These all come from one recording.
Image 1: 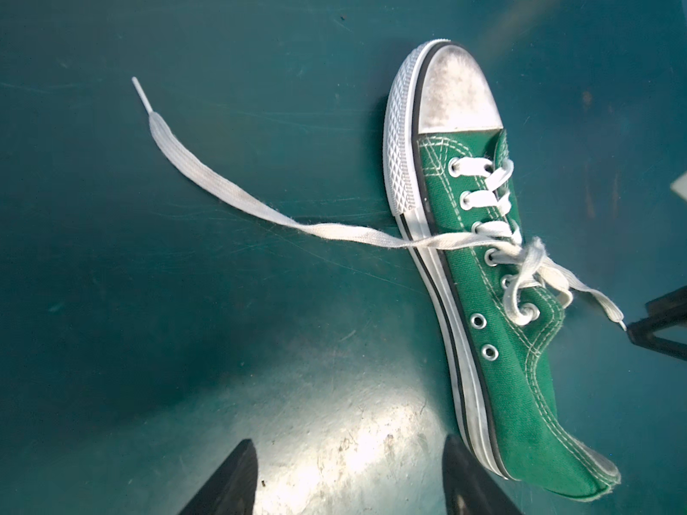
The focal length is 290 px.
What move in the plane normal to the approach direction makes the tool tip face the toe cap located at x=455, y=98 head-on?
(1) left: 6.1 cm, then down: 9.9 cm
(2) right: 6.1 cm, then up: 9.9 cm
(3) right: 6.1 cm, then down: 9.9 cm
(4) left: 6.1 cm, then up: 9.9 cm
(2) right: 6.1 cm, then up: 9.9 cm
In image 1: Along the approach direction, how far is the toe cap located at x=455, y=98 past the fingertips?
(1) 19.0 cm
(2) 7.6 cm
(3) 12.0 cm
(3) 12.0 cm
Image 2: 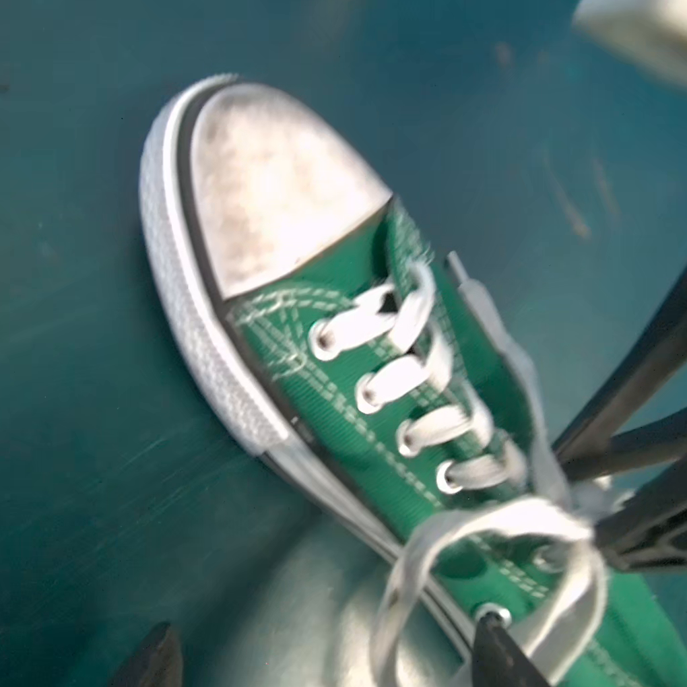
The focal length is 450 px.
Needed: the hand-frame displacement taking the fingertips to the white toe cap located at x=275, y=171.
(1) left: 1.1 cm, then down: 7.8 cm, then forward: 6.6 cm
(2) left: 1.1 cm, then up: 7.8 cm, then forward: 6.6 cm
(2) left: 1.1 cm, then up: 7.8 cm, then forward: 6.6 cm
